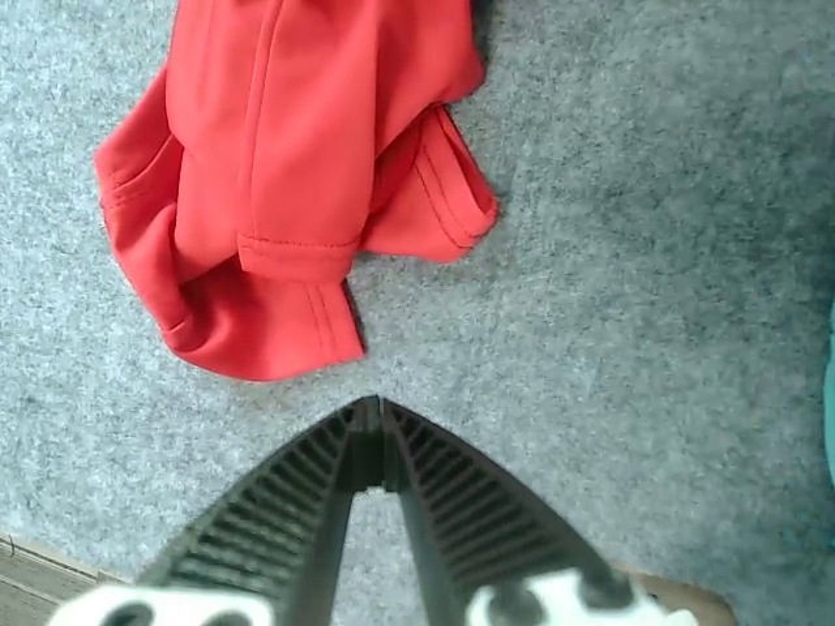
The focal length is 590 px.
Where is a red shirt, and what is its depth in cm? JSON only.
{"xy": [295, 158], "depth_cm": 21.1}
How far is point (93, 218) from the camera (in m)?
0.294
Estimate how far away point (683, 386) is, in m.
0.243
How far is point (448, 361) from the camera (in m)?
0.263
